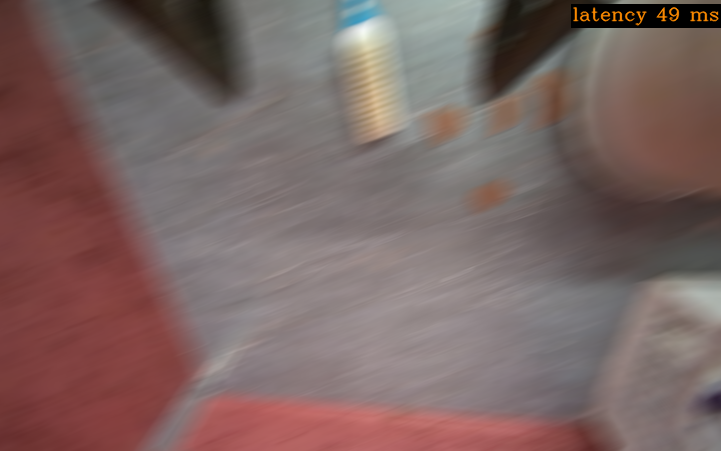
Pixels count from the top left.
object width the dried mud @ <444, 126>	3 centimetres
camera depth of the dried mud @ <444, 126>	27 centimetres
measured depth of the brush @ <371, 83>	23 centimetres
